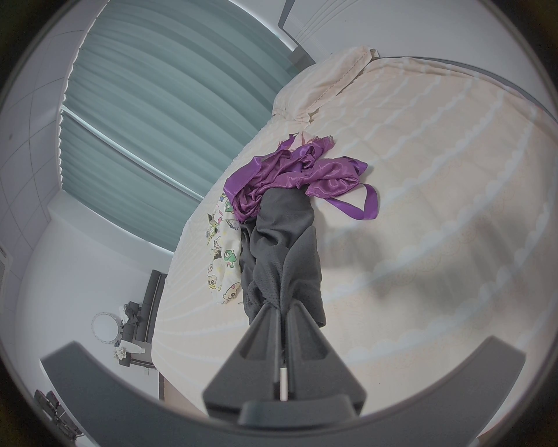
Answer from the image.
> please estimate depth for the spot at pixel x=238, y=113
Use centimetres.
Somewhere near 116.8 cm.
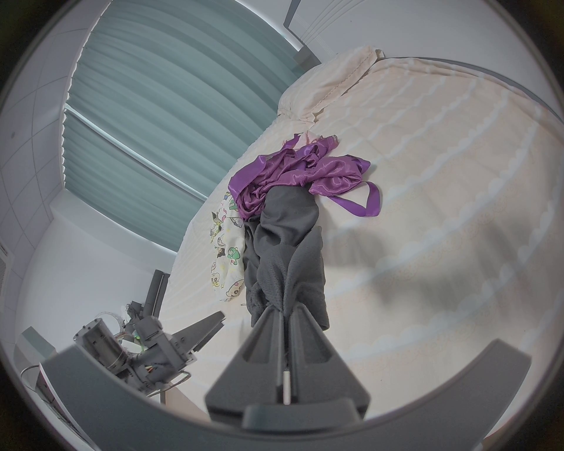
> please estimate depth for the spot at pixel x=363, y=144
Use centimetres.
Somewhere near 25.4 cm.
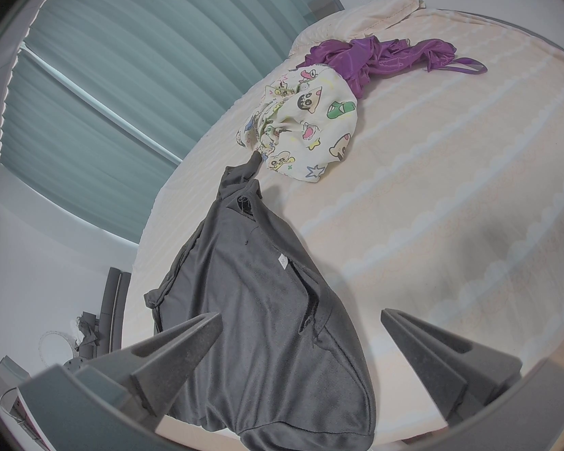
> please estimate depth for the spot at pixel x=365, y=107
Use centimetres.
Somewhere near 25.3 cm.
